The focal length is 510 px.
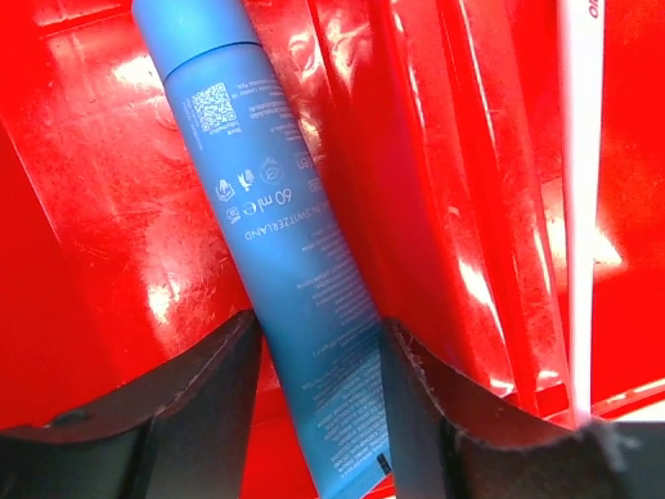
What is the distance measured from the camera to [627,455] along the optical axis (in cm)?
3.1

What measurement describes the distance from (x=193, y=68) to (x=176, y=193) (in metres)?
0.05

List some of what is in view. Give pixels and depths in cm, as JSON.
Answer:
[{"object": "blue toothpaste tube", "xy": [281, 237], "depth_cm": 12.6}, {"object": "red bin", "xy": [81, 210], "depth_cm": 15.7}, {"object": "white toothbrush", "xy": [578, 183], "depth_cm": 14.9}]

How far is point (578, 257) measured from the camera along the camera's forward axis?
0.15 meters

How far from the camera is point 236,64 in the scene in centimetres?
12.5

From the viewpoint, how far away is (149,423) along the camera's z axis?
0.07 metres

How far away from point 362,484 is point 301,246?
6.5cm

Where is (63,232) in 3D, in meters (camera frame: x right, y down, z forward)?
(-0.084, -0.005, 0.158)

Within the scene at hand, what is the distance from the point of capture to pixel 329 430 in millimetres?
126

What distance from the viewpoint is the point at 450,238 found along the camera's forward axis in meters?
0.10

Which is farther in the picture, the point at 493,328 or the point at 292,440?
the point at 292,440

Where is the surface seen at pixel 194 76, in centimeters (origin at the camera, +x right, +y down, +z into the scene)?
(-3.4, -4.2, 12.5)

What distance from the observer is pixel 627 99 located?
0.565ft

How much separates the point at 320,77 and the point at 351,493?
12.0 cm

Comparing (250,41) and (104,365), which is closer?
(250,41)

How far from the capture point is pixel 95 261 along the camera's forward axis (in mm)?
162

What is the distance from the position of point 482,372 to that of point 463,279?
0.02 m

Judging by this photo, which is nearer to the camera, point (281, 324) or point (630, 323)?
point (281, 324)
